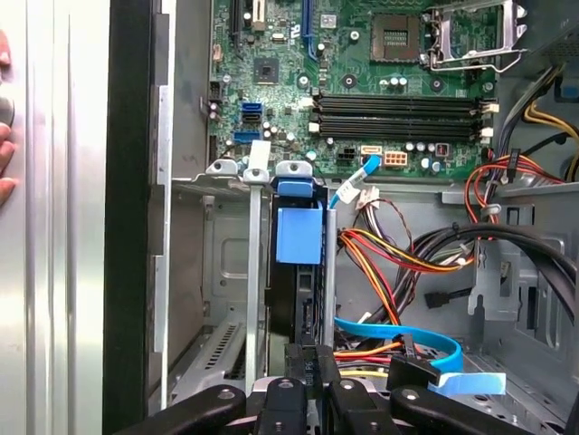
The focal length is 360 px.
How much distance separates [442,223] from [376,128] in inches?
4.10

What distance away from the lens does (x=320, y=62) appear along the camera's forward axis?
1.006 feet

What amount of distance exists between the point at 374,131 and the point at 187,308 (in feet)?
0.682

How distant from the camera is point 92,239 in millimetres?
332

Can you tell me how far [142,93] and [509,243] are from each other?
265 mm

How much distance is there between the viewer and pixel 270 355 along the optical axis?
17.7 cm

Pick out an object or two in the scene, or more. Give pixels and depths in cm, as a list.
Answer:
- disk (298, 272): 17.5 cm

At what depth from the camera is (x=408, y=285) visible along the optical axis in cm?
26.6

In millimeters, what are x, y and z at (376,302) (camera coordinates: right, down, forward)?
(78, 72, 321)

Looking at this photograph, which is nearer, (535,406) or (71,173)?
(535,406)

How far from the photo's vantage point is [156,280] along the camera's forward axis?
0.533ft

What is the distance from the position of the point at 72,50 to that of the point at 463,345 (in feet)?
1.473

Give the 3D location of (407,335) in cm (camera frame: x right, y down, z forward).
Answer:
(6.8, 6.5, 20.5)

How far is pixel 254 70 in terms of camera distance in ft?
1.008

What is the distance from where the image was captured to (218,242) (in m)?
0.327

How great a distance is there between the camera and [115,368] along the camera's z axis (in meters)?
0.157

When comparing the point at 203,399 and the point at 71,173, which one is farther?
the point at 71,173

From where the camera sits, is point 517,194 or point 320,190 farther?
point 517,194
